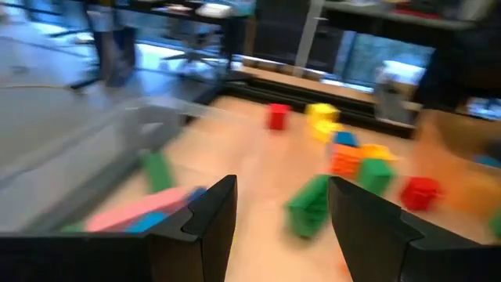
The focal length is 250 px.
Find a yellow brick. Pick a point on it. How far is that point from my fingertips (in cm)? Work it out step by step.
Where the fingertips would meet: at (276, 187), depth ≈ 11.0 cm
Yellow brick: at (326, 128), depth ≈ 37.8 cm
Ahead = object depth - fingertip depth = 37.8 - 11.0 = 26.8 cm
Right of the fingertips ≈ 9.9 cm
Down from the fingertips ≈ -4.2 cm
Distance = √(ahead² + right² + down²) = √(26.8² + 9.9² + (-4.2)²) = 28.9 cm
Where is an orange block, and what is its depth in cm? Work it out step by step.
Position in the image: (347, 153)
Opposite edges: (332, 158), (358, 164)
Size in the image = √((358 - 332)² + (164 - 158)²) = 27 px
True size ≈ 3.2 cm
Depth = focal length × true size / size in the image = 250 × 3.2 / 27 = 29.6 cm
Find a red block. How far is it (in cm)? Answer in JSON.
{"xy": [419, 193], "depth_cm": 27.1}
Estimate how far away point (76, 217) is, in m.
0.22
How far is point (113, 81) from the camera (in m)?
2.45
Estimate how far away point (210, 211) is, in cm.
7.1
